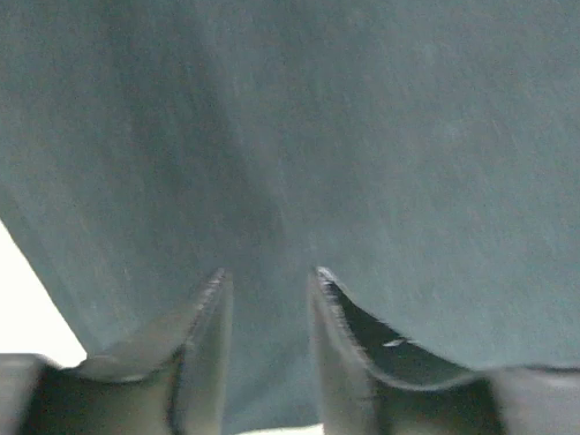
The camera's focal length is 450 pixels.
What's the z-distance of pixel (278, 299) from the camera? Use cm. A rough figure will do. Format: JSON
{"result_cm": 19}
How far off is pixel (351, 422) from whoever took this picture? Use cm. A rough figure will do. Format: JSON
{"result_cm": 7}
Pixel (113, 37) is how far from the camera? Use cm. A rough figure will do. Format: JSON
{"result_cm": 14}
